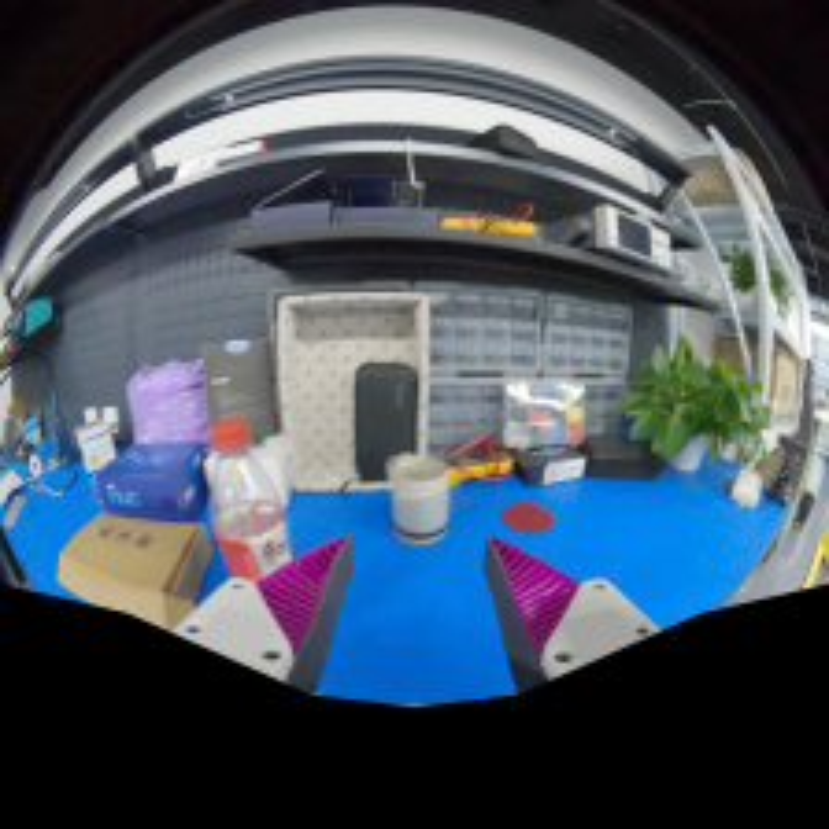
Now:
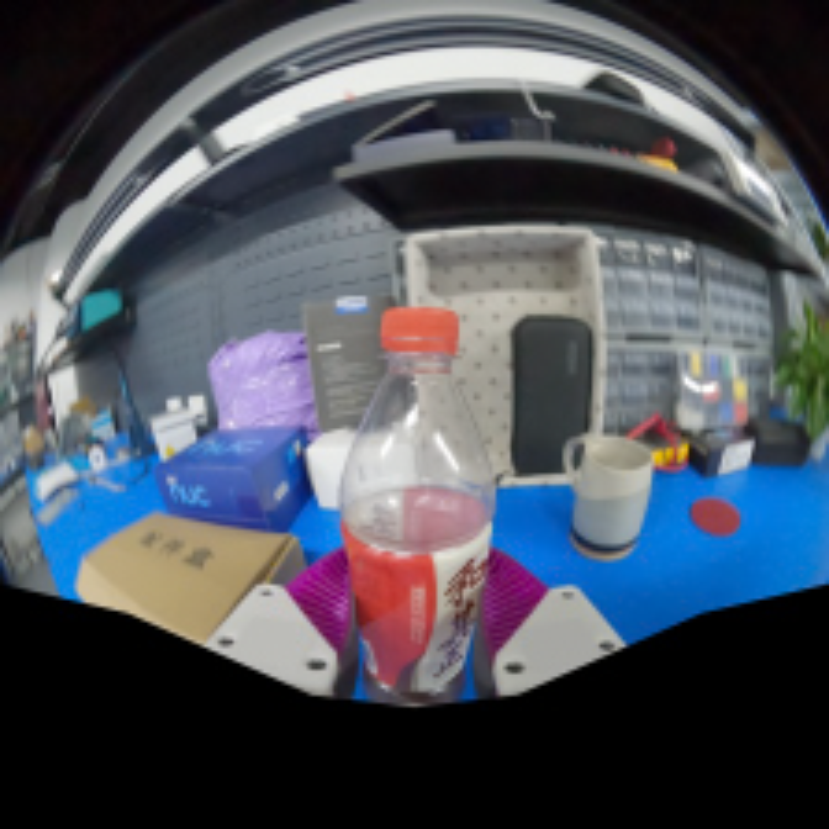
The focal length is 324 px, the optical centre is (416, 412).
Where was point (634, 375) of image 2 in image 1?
[465, 404]
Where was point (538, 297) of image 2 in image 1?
[381, 344]
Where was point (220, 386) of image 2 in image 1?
[137, 407]
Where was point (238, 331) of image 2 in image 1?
[148, 353]
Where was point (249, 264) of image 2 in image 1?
[160, 289]
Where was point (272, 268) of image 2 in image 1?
[177, 295]
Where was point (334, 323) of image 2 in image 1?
[224, 362]
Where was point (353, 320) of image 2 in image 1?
[238, 360]
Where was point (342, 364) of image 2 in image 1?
[229, 394]
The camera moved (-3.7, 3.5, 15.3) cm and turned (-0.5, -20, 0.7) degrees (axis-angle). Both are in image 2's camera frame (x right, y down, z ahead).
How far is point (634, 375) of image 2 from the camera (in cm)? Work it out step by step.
In image 1: (465, 404)
Lens distortion: too large to triangulate
Estimated depth ≈ 44.5 cm
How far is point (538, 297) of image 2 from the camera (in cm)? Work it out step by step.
In image 1: (381, 344)
Lens distortion: too large to triangulate
Estimated depth ≈ 42.7 cm
